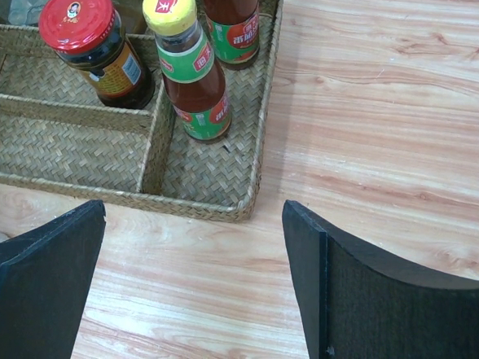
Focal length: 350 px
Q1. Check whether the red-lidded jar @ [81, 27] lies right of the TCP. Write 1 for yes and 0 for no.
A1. 0

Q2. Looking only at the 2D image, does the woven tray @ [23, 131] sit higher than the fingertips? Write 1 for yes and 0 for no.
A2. 1

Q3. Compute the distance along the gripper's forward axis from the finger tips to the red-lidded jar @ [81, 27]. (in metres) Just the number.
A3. 0.19

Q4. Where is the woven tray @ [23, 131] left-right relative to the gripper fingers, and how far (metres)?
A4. left by 0.22

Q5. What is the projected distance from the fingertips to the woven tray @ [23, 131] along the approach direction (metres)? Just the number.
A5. 0.22

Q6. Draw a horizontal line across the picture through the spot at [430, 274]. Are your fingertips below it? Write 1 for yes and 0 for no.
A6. 0

